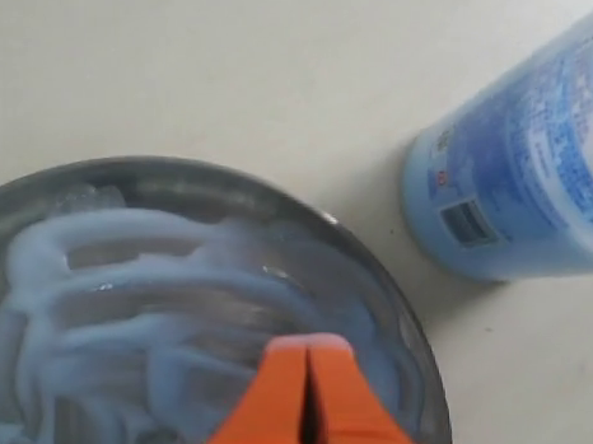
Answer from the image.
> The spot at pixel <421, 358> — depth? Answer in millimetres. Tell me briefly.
The camera is 287mm from the spot at pixel <421, 358>.
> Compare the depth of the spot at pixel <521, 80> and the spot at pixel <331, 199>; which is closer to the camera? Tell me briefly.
The closer one is the spot at pixel <521, 80>.
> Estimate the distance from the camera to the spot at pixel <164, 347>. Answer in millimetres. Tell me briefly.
That's 275mm.
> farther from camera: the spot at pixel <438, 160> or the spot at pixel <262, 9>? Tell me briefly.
I'd go with the spot at pixel <262, 9>.
